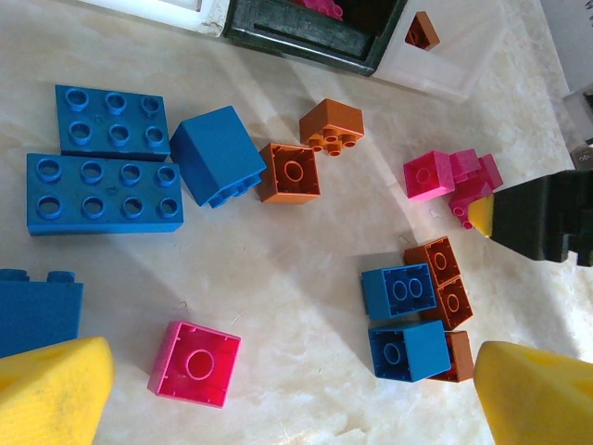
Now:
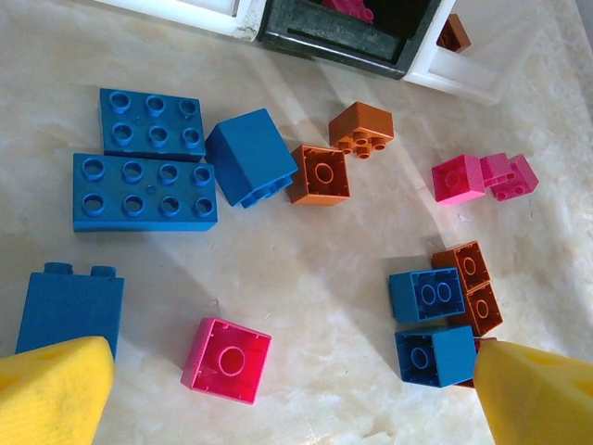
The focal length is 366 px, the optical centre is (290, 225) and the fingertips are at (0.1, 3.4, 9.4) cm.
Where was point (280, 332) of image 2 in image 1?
[251, 333]
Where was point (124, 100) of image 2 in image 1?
[82, 97]
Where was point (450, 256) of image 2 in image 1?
[421, 252]
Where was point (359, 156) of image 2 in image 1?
[330, 153]
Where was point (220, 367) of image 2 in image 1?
[188, 371]
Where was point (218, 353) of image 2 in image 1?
[185, 357]
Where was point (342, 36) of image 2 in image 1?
[310, 32]
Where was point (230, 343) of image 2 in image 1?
[197, 346]
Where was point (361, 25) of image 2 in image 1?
[330, 21]
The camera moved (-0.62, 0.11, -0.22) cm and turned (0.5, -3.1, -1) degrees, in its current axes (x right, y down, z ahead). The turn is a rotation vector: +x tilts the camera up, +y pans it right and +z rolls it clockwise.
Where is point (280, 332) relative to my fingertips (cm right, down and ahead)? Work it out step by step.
Same point in image 1: (251, 333)
Lens distortion: small
Corrected for the turn = (251, 333) rotated by (-0.5, 3.1, 1) degrees = (269, 335)
Disparity in x = 269 - 280 = -11 px
Pixels from centre = 269 - 290 = -21 px
Depth = (focal length * move right - pixels from centre * move ahead) / disparity = (366 * (-0.62) - (-21) * (-0.22)) / (-11) = (-226.92 - 4.62) / (-11) = -231.54 / (-11) = 21.0 cm
Right of the camera = (x - centre x) * depth / focal length = (280 - 290) * 21.0 / 366 = -0.6 cm
Down from the camera = (y - centre y) * depth / focal length = (332 - 225) * 21.0 / 366 = 6.1 cm
Offset = (right, down, depth) - fingertips = (-0.6, 6.1, 21.0) - (0.1, 3.4, 9.4) = (-0.7, 2.7, 11.6) cm
Would the fingertips close on that exact spot? no
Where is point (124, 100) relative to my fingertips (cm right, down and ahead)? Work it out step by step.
Same point in image 1: (82, 97)
Lens distortion: small, but the point shifts too little to triangulate reliably
Depth by eye ~ 17.3 cm
Right of the camera = (x - centre x) * depth / focal length = (124 - 290) * 17.3 / 366 = -7.8 cm
Down from the camera = (y - centre y) * depth / focal length = (100 - 225) * 17.3 / 366 = -5.9 cm
Offset = (right, down, depth) - fingertips = (-7.8, -5.9, 17.3) - (0.1, 3.4, 9.4) = (-7.9, -9.3, 7.9) cm
Would the fingertips close on that exact spot? no
